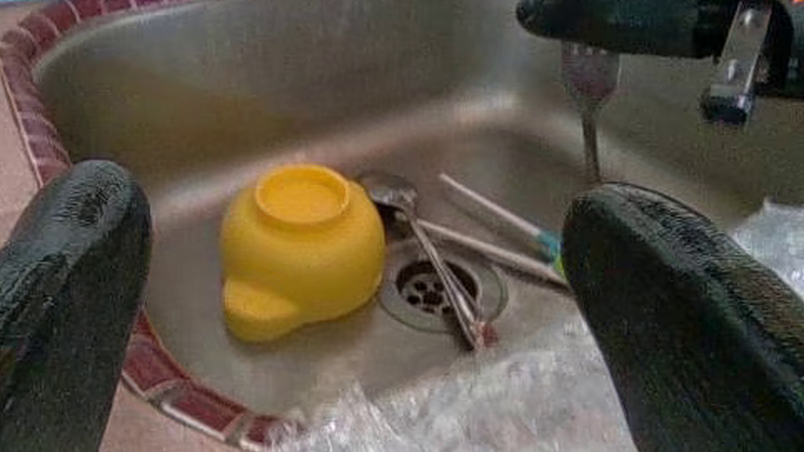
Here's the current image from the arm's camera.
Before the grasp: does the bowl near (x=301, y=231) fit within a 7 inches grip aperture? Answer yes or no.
Yes.
